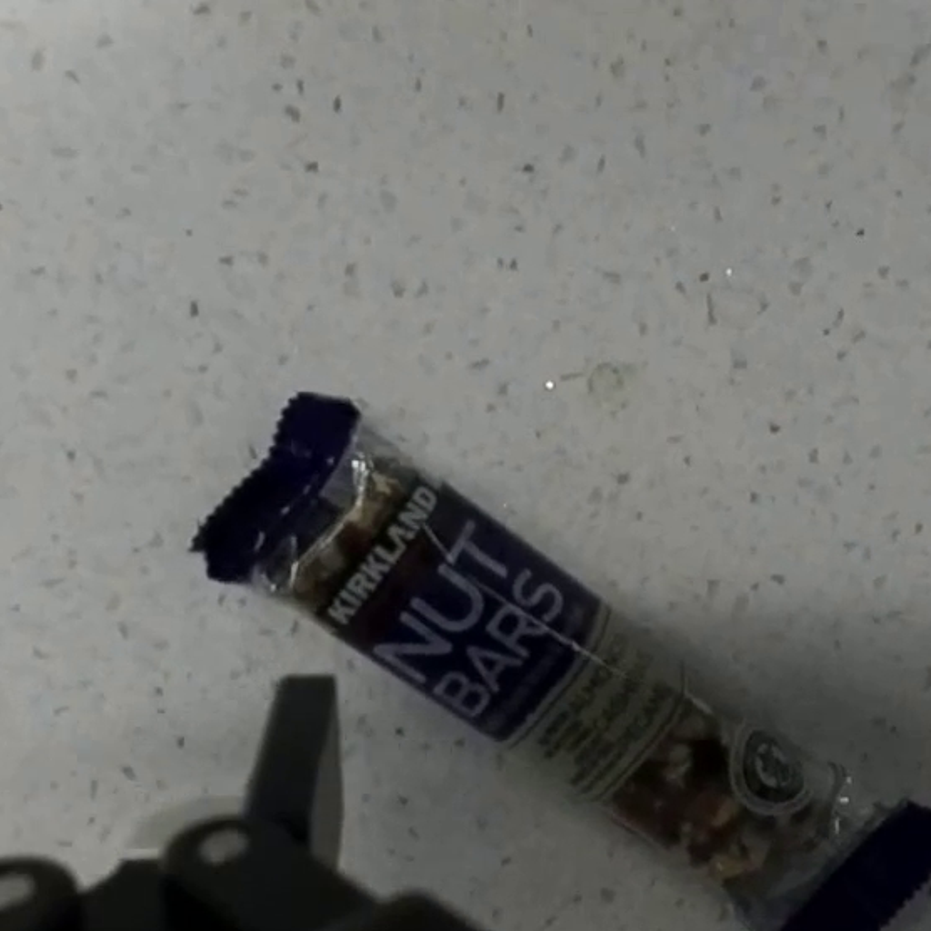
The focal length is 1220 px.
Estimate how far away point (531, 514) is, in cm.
24.5
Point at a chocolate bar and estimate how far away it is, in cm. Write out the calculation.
Location: (568, 680)
Edges: (254, 469), (893, 920)
Span in pixels = sqrt((893 - 254)^2 + (920 - 469)^2) = 782 px
True span: about 16.0 cm
Distance from the camera = focal length * true span / span in pixels = 1220 * 16.0 / 782 = 25.0 cm
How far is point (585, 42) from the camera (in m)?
0.23
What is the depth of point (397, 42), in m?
0.22
